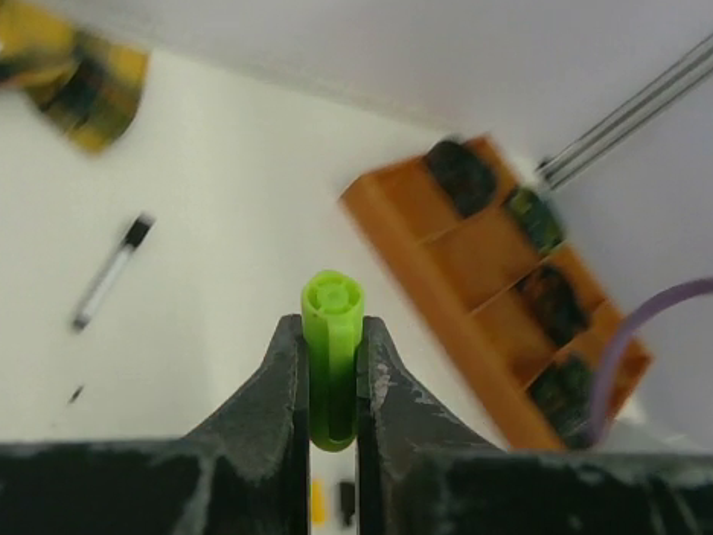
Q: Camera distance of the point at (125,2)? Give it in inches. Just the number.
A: 20.7
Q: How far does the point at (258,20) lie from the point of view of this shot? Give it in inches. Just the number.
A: 22.8
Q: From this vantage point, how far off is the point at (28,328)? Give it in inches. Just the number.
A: 15.1
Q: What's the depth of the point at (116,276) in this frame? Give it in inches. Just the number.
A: 17.0
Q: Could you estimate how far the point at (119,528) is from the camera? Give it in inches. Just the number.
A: 1.2
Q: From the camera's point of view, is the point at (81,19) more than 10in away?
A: yes
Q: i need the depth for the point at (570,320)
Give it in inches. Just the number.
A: 25.0
